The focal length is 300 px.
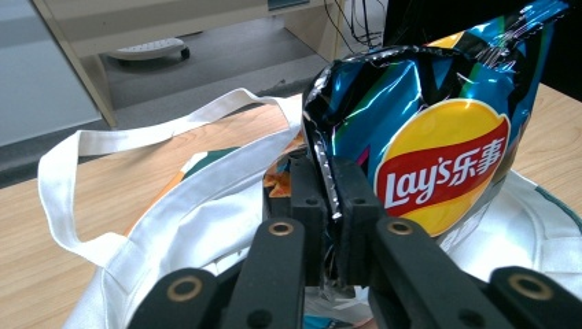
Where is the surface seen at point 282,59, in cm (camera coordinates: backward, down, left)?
(-171.2, -60.2, 4.6)

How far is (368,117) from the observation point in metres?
0.101

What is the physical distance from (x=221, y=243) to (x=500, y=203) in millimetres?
220

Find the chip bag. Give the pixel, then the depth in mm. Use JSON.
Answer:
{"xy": [439, 129], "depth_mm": 112}

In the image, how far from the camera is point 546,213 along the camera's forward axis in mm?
198

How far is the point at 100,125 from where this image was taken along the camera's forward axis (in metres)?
1.239

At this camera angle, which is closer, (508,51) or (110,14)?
(508,51)

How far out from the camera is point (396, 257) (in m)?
0.061

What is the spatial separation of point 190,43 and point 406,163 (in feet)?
6.515

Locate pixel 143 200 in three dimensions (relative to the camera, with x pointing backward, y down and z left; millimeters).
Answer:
(-305, 38, 151)

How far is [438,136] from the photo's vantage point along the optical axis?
0.371ft

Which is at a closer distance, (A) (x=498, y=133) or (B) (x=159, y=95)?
(A) (x=498, y=133)

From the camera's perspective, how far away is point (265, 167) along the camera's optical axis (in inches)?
10.30

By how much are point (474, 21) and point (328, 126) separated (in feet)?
4.815

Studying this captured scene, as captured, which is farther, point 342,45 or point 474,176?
point 342,45

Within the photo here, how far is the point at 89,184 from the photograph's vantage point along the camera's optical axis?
320 mm

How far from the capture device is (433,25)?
52.47 inches

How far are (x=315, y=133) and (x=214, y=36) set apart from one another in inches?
80.55
